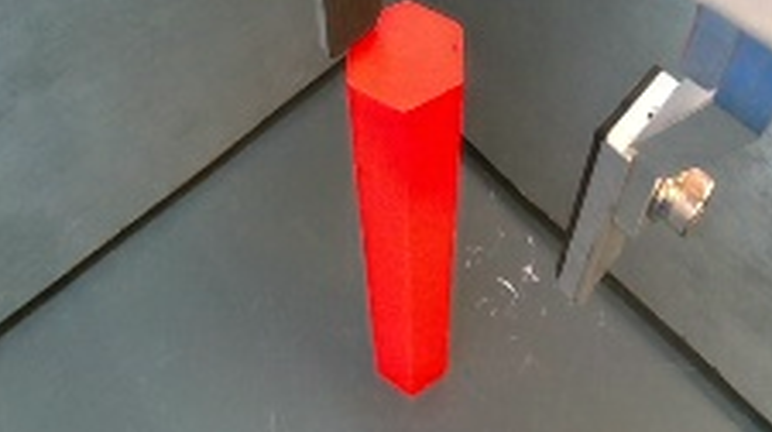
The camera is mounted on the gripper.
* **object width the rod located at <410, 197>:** 4 cm.
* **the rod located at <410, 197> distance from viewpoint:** 18 cm.
